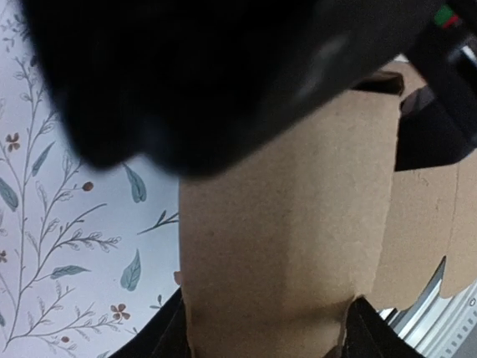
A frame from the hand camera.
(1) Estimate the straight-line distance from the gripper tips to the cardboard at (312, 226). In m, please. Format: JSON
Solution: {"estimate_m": 0.041}
